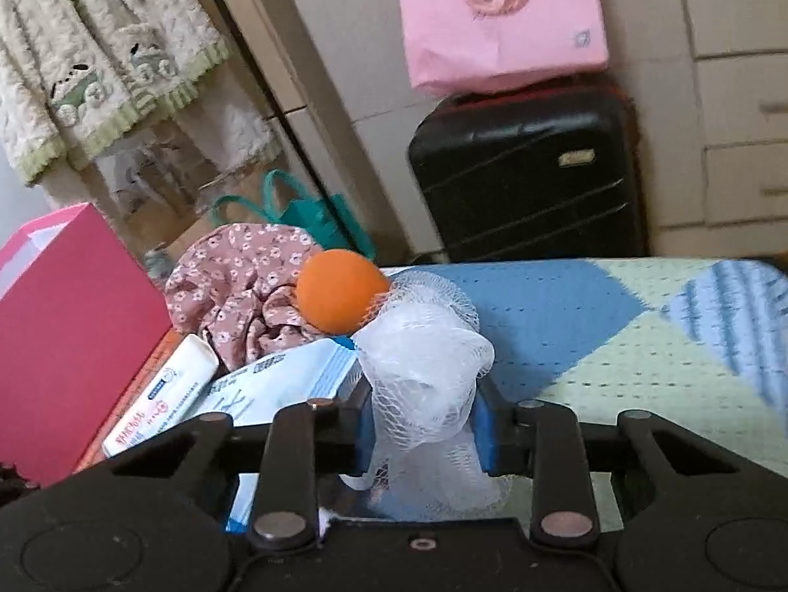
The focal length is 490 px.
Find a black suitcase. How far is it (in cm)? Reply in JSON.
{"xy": [533, 171], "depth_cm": 69.8}
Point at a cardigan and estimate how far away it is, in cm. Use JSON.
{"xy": [91, 42], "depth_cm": 74.7}
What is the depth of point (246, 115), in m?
1.143
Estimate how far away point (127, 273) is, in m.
0.291
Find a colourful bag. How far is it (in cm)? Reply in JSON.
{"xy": [305, 212], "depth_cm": 114.1}
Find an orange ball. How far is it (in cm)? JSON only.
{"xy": [337, 285], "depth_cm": 21.6}
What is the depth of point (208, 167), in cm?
133.3
